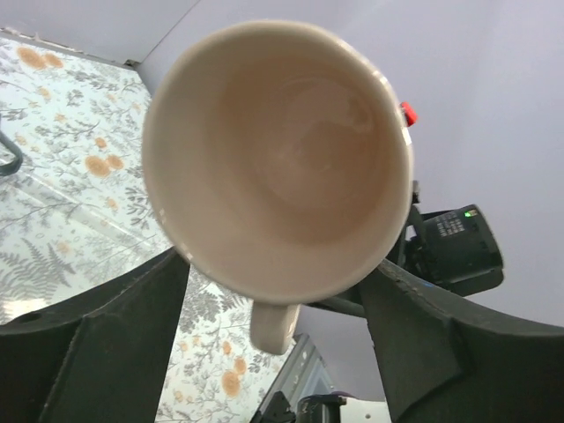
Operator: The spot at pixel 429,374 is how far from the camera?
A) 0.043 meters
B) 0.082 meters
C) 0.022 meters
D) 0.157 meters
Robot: B)
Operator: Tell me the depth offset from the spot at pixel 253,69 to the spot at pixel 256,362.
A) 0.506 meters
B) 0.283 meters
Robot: A)
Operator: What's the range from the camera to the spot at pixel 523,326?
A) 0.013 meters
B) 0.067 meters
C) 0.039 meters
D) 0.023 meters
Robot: B)
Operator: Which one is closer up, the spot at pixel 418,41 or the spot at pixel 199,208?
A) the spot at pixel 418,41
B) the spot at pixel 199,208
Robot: B)
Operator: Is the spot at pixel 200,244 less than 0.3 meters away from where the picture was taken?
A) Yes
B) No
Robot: A)
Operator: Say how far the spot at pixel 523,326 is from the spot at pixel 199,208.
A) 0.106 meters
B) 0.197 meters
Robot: A)
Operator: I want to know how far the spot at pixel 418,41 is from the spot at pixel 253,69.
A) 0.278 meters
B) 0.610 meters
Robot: B)
